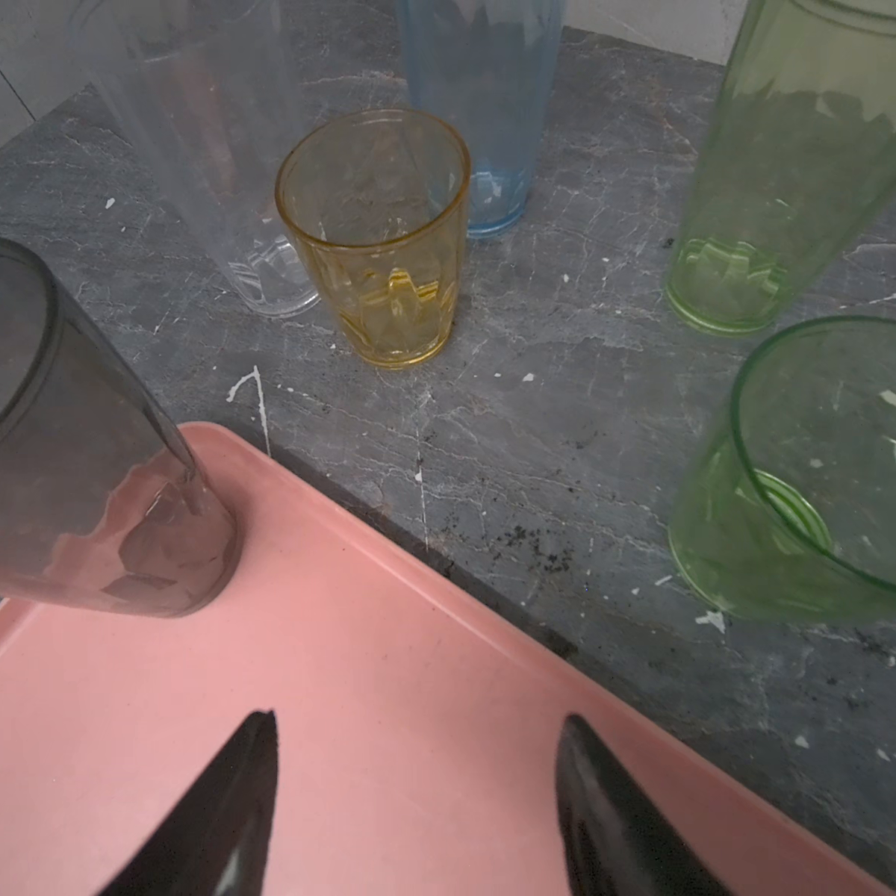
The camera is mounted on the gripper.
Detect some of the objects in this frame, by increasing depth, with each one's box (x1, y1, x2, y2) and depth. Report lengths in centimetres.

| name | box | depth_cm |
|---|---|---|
| yellow transparent cup | [276, 109, 471, 368] | 22.6 |
| blue transparent cup | [397, 0, 564, 237] | 22.7 |

